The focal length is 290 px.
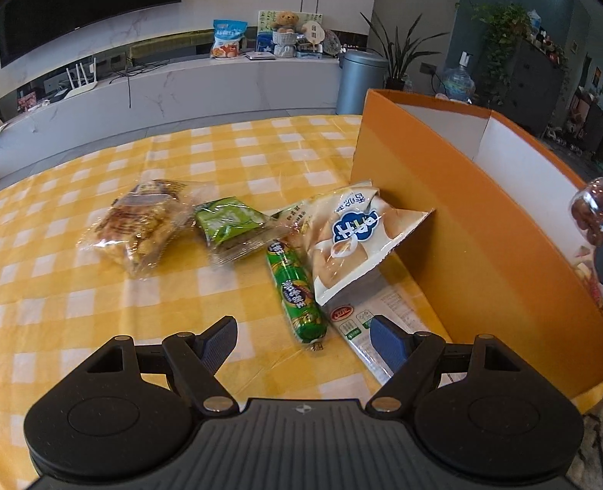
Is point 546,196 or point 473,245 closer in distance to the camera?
point 473,245

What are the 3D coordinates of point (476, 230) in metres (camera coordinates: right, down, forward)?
(0.110, -0.010, 0.156)

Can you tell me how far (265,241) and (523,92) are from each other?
9.392 ft

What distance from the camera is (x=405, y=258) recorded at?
23.7 centimetres

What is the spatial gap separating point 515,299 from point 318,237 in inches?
5.62

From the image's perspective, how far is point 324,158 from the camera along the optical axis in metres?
0.347

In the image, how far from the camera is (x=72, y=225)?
0.775 feet

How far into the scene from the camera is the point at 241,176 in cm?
30.7

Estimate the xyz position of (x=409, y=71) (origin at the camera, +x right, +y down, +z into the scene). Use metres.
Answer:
(0.791, -1.289, 1.740)

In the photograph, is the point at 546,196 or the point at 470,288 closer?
the point at 470,288

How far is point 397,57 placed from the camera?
146.8 cm

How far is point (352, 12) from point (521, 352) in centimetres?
193.5

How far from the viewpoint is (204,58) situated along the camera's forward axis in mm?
1298

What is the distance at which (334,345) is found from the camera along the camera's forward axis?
183mm

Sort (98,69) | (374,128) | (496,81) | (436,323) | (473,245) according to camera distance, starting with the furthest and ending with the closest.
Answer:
(496,81) → (98,69) → (374,128) → (436,323) → (473,245)

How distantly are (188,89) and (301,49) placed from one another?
661mm

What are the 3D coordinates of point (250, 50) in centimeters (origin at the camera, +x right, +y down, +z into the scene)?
(-29.3, -111.7, 136.1)

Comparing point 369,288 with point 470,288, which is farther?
point 369,288

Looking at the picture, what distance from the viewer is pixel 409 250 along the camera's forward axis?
0.750 ft

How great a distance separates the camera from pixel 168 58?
4.082ft

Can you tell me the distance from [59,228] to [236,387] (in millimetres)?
261

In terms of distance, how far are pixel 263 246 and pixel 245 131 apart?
0.242m

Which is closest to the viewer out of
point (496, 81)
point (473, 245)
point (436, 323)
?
point (473, 245)
